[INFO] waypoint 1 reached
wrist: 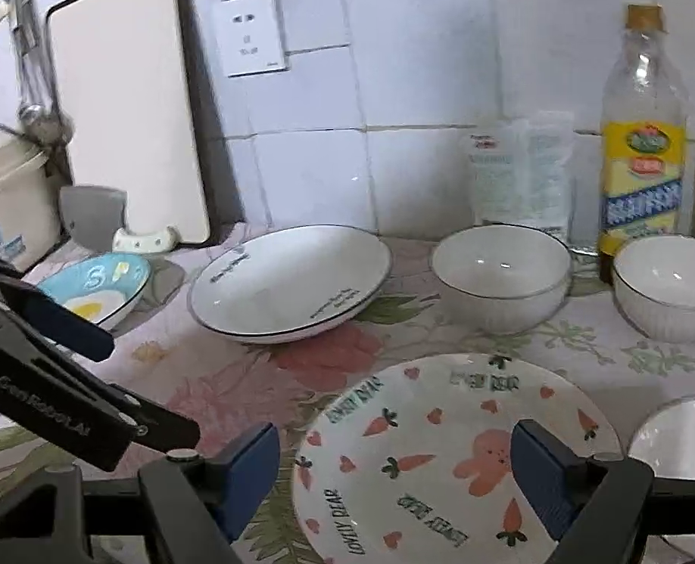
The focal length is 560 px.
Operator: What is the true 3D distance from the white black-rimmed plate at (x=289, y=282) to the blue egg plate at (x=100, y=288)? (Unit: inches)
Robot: 10.2
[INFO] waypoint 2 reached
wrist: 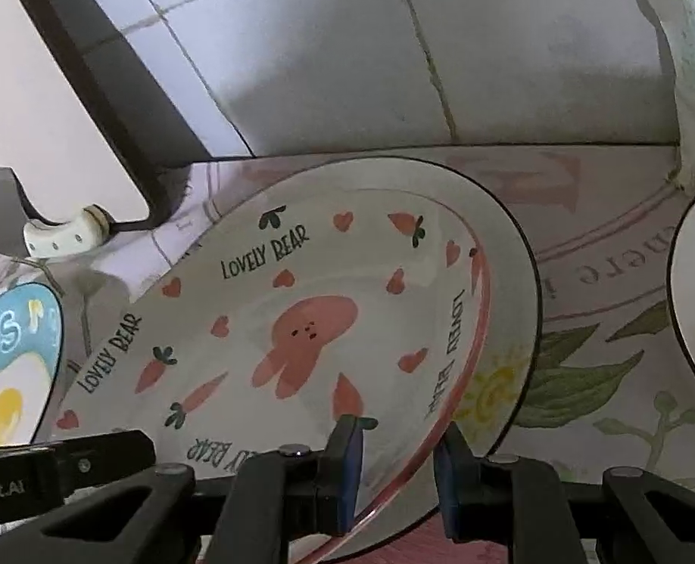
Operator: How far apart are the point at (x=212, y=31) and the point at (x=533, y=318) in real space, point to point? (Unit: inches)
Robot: 9.8
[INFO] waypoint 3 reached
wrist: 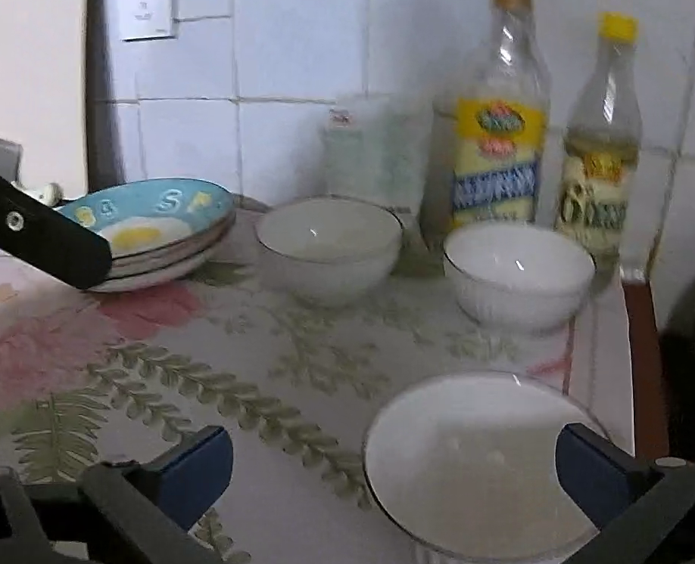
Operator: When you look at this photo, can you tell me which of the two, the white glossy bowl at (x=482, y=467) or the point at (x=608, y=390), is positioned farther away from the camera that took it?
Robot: point at (x=608, y=390)
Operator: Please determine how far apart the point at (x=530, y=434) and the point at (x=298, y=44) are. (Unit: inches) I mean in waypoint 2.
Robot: 9.5
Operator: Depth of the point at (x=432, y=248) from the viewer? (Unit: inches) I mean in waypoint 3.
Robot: 21.8
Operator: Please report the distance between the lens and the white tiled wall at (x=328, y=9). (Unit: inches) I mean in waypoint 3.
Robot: 20.2
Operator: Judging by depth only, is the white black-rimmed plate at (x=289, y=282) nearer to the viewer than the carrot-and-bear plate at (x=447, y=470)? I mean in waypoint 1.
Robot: No
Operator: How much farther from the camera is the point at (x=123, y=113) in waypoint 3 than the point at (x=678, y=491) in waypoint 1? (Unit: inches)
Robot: 23.1
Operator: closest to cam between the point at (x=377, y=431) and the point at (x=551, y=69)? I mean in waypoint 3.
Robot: point at (x=377, y=431)
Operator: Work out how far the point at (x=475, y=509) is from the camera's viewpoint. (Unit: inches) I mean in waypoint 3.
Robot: 10.2
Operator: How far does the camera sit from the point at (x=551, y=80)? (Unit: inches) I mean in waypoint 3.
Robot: 18.3
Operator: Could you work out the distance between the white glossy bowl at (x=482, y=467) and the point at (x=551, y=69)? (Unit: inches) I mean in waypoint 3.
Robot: 14.3
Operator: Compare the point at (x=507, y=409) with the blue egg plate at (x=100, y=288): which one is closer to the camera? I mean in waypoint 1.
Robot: point at (x=507, y=409)
